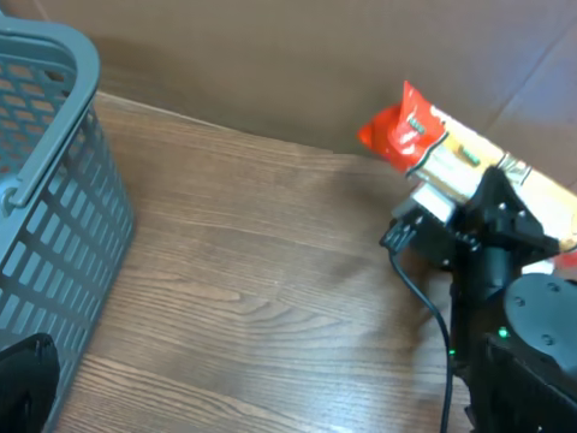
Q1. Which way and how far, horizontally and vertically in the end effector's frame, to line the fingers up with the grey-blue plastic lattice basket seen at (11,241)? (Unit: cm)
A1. Left 17.1 cm, down 6.0 cm

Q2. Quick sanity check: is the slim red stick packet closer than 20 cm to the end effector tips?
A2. No

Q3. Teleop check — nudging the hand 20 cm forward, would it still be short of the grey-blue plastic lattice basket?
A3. No

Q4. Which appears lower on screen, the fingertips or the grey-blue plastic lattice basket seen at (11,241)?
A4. The fingertips

